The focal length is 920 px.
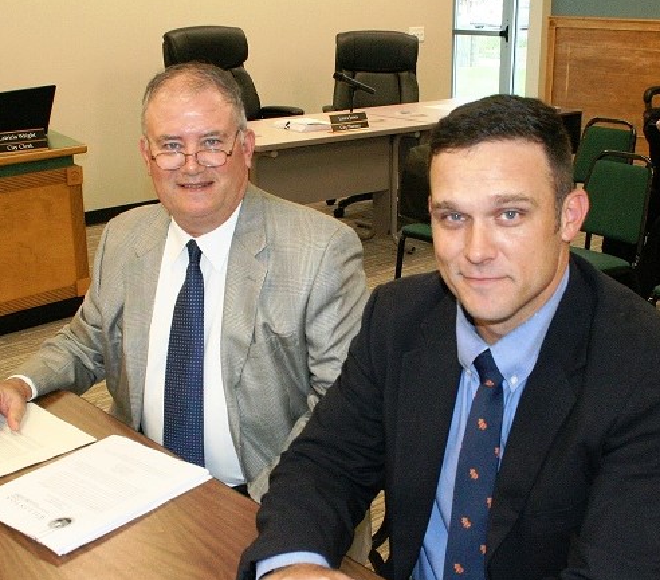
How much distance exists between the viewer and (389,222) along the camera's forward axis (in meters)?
6.06

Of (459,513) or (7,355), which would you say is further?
(7,355)

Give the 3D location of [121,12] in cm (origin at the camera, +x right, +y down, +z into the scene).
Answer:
(-138, -183, 612)

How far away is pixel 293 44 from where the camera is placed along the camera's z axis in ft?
23.3

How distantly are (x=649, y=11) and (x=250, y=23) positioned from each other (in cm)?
347

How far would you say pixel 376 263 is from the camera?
548cm

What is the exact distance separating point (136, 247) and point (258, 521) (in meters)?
0.87

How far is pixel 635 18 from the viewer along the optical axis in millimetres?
7945

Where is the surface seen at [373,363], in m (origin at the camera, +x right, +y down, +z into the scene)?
(0.07, 0.12, 1.47)

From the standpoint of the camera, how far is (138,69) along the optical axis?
6.31 metres

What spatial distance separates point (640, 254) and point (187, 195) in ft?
9.15

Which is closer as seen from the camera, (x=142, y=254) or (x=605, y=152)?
(x=142, y=254)

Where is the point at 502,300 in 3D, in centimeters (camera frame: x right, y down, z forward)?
(23, 1, 125)

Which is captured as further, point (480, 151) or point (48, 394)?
point (48, 394)

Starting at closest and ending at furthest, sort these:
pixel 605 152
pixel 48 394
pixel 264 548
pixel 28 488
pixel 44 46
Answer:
pixel 264 548
pixel 28 488
pixel 48 394
pixel 605 152
pixel 44 46

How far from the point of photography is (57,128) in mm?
5974

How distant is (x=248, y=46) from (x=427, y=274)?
5.58 meters

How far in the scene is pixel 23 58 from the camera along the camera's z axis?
18.9 ft

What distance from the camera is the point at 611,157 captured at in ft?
13.5

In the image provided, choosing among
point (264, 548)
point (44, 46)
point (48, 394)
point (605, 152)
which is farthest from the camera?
point (44, 46)

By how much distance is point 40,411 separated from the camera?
1772 mm

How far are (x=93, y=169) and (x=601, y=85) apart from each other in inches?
182

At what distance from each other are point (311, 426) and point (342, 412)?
58 millimetres
